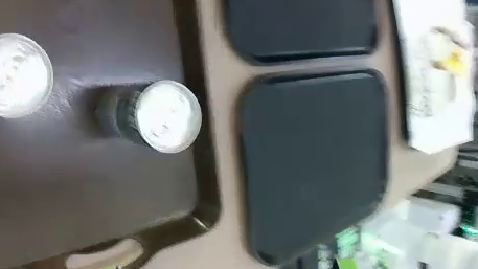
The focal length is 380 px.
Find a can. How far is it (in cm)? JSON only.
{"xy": [156, 115], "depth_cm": 27.3}
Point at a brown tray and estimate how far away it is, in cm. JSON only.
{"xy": [43, 191], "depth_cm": 35.1}
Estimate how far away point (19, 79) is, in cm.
21.9
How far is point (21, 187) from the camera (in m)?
0.339
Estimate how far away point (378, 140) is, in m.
0.640
